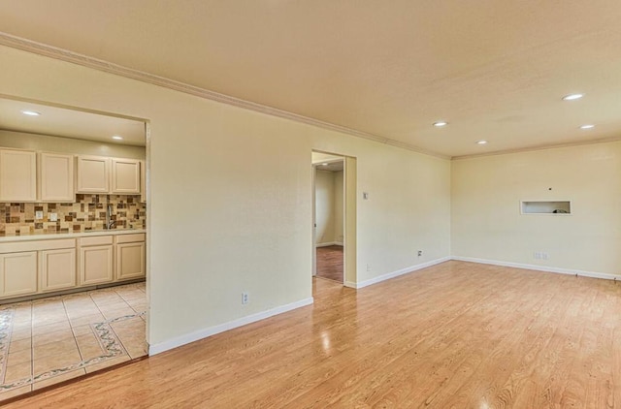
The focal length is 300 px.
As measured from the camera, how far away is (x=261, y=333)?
315 cm

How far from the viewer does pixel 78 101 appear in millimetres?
2342

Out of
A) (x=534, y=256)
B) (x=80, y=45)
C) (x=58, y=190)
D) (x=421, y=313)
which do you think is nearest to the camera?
(x=80, y=45)

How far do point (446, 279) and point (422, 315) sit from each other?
196cm

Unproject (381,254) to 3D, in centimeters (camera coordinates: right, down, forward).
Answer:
(126, 88, 529)

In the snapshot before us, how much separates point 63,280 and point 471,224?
772 centimetres

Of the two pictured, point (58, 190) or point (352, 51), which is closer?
point (352, 51)

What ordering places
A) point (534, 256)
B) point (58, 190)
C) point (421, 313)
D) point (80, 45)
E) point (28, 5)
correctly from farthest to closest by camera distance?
point (534, 256)
point (58, 190)
point (421, 313)
point (80, 45)
point (28, 5)

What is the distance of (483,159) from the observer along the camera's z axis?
663 cm

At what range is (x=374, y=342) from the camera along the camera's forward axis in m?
2.97

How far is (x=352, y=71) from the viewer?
8.35 ft

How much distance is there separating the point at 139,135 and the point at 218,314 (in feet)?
10.5

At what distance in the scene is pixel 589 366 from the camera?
8.23 feet

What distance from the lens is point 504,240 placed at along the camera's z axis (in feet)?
21.0

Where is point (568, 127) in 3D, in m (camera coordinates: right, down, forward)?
(3.83, -1.15, 4.44)

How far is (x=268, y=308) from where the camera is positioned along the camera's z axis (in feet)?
11.9

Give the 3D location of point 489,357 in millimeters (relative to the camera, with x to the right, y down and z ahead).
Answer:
(1608, 1372, 2686)

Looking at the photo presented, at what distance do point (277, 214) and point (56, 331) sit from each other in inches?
104

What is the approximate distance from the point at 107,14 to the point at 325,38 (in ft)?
4.40

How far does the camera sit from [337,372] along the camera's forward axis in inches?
96.2

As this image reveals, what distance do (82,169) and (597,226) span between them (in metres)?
8.82

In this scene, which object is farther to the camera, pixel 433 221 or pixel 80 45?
pixel 433 221

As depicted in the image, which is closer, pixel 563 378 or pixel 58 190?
pixel 563 378
